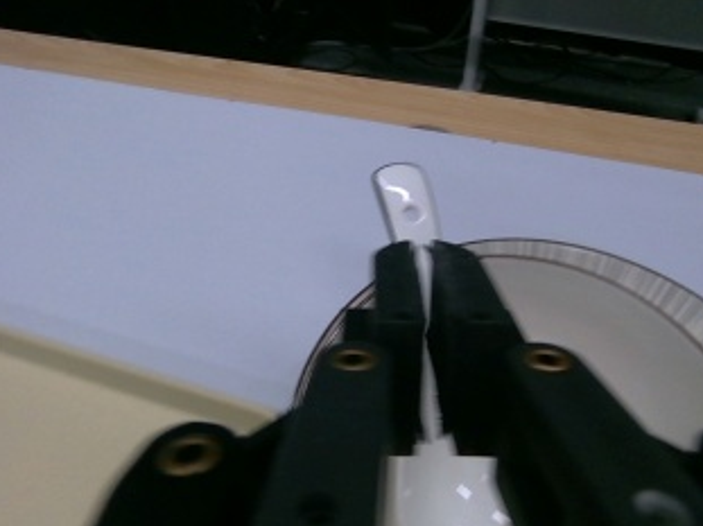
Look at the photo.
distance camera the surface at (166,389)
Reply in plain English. Depth: 205 millimetres.
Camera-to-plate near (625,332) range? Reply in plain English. It's roughly 146 millimetres from the lens.
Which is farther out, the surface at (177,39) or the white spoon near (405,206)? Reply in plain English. The surface at (177,39) is more distant.
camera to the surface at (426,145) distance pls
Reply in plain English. It's about 329 millimetres away.
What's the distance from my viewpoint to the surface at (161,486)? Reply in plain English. Roughly 55 millimetres.
